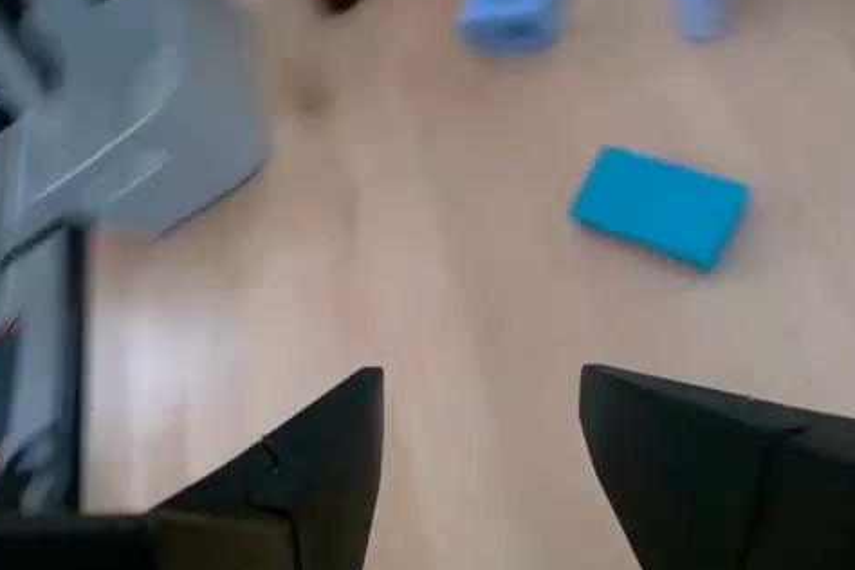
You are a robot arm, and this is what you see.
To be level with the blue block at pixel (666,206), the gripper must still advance 13.6cm.
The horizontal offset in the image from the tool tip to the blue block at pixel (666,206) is 8.2cm right.
